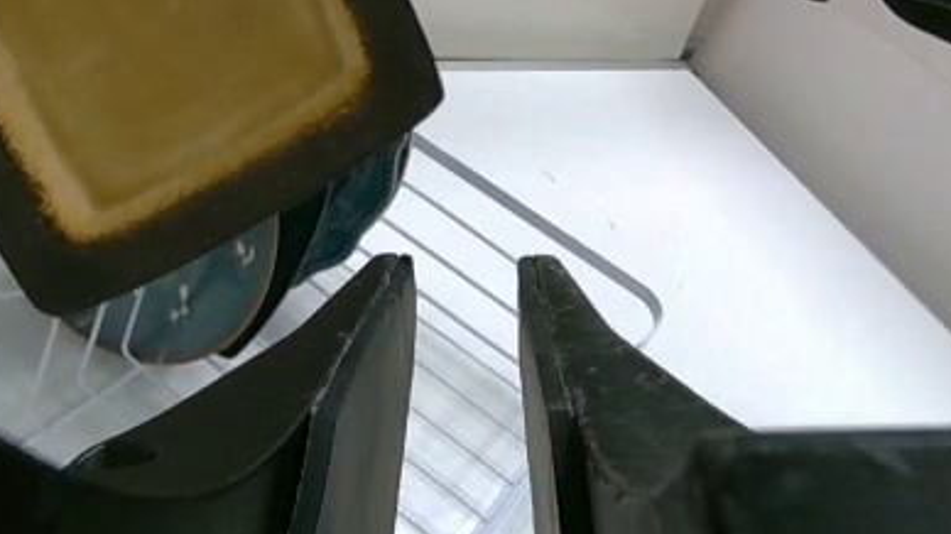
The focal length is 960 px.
Input: What's the sideways correction so the jaws line up with the square plate at <153, 28>, in inches?
Output: Left: 5.0 inches
